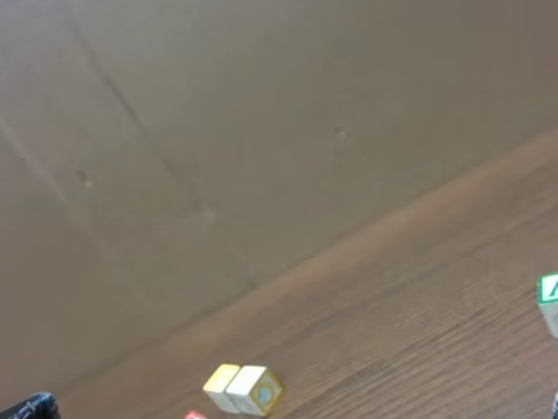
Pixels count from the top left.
Can you estimate how wide the printed pale block located at <253, 388> actually is?
A) 4 centimeters
B) 3 centimeters
C) 2 centimeters
A

Quick one: depth of the printed pale block located at <253, 388>?
A) 87 centimeters
B) 178 centimeters
C) 42 centimeters
C

